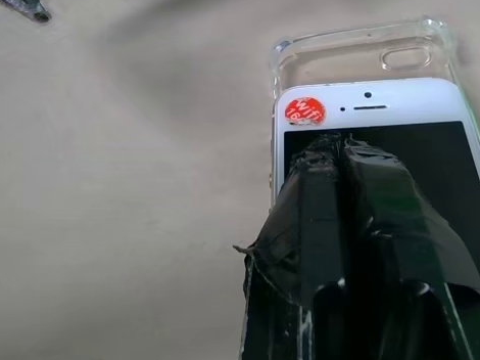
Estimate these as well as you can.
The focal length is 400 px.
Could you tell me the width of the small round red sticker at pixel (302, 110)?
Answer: 1.2 centimetres
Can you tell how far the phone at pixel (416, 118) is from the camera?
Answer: 11.1 centimetres
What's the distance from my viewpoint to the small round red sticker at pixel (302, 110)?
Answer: 11.9 centimetres
